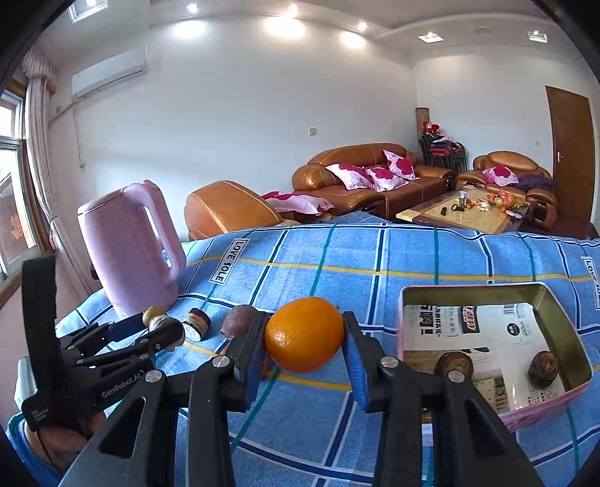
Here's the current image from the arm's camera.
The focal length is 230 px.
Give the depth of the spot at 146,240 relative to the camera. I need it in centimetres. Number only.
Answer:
30
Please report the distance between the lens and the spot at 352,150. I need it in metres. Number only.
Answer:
2.50
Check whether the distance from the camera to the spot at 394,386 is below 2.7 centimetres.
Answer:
No
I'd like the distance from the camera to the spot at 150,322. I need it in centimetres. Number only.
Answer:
18
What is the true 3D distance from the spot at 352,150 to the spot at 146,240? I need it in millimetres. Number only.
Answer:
2676
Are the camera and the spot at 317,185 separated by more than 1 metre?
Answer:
Yes
